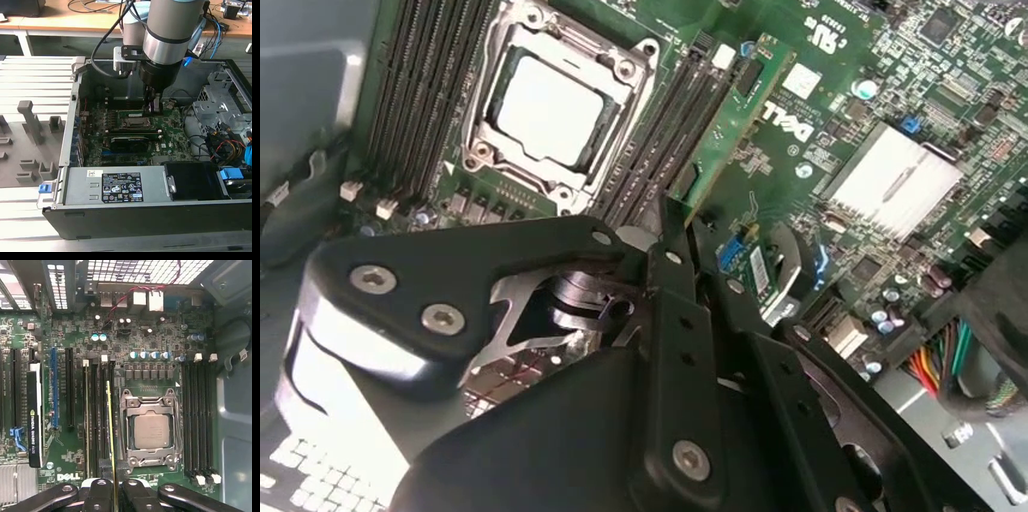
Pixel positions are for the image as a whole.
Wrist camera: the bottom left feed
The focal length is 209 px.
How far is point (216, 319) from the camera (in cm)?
26.3
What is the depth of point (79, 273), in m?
0.196
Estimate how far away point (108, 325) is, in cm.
24.9
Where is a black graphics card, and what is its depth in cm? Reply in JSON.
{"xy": [35, 417], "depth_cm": 17.3}
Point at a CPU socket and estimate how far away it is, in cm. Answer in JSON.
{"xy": [152, 433], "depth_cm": 25.0}
